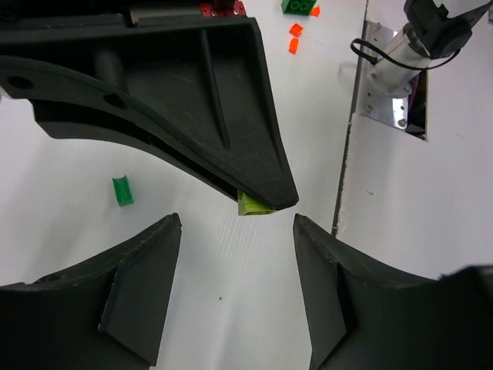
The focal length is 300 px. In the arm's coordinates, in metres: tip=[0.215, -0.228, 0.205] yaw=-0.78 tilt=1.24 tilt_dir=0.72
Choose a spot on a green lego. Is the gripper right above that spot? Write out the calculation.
Green lego: at (249, 207)
Going straight down, the gripper lands at: (235, 222)
Error right in the image ≈ 0.002 m
Error up in the image ≈ 0.002 m
Image right, in the arm's axes = (cos(yaw), sin(yaw)) = (cos(-0.78), sin(-0.78)) = (0.711, -0.703)
Image up, in the arm's axes = (-sin(yaw), cos(yaw)) = (0.703, 0.711)
Move = error right × image right + error up × image up = 0.002 × (0.711, -0.703) + 0.002 × (0.703, 0.711) = (0.003, 0.000) m
Goal = tip + move = (0.215, -0.228) + (0.003, 0.000) = (0.218, -0.228) m
Distance to move = √(0.003² + 0.000²) = 0.003 m
Lined up (within 0.02 m)? 0.003 < 0.02, so yes
